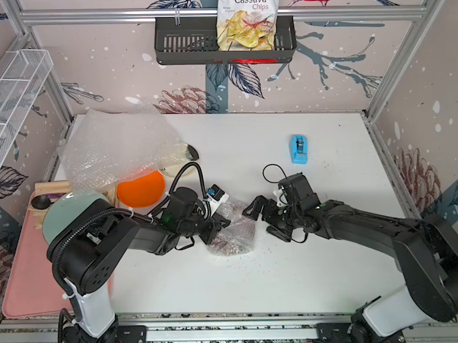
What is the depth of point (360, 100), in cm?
122.4
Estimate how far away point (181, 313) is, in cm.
80.9
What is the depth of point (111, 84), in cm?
116.4
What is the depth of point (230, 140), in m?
1.130
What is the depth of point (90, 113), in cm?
111.5
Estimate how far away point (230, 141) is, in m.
1.129
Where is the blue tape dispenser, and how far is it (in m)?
(300, 147), 1.080 m
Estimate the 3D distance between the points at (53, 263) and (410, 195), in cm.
107.8
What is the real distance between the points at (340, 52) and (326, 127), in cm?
27.4
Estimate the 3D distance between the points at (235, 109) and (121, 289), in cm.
75.0
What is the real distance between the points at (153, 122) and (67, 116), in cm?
34.3
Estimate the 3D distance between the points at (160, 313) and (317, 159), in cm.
68.8
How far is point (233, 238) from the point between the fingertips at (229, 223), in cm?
6.3
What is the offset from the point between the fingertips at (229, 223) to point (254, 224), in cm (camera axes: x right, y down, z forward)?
7.3, 0.5, 1.1
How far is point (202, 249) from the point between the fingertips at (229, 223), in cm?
10.3
